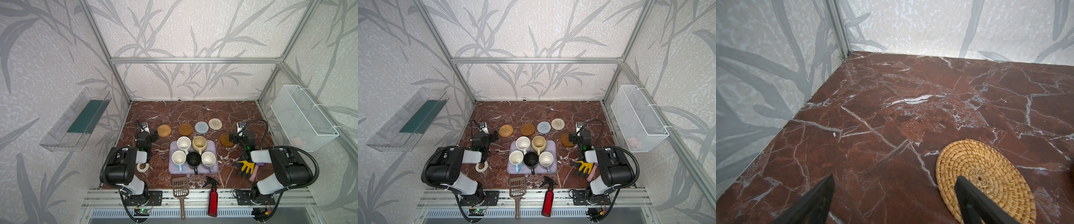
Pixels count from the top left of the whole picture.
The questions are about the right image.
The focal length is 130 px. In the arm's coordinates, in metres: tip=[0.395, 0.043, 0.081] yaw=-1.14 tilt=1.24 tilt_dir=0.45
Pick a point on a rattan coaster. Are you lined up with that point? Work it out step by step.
Rattan coaster: pixel (987, 170)
Where the gripper would land, going straight down: (896, 205)
Offset right in the picture ≈ 0.118 m
Offset up in the picture ≈ 0.033 m
Picture right, in the arm's axes = (cos(yaw), sin(yaw)) = (cos(-1.14), sin(-1.14)) = (0.418, -0.909)
Picture up, in the arm's axes = (-sin(yaw), cos(yaw)) = (0.909, 0.418)
Move = offset right × picture right + offset up × picture up = 0.118 × (0.418, -0.909) + 0.033 × (0.909, 0.418) = (0.079, -0.093) m
Goal = tip + move = (0.395, 0.043) + (0.079, -0.093) = (0.474, -0.050) m
Length of the move = √(0.079² + (-0.093)²) = 0.122 m
Lined up (within 0.02 m)? 0.122 ≥ 0.02, so no
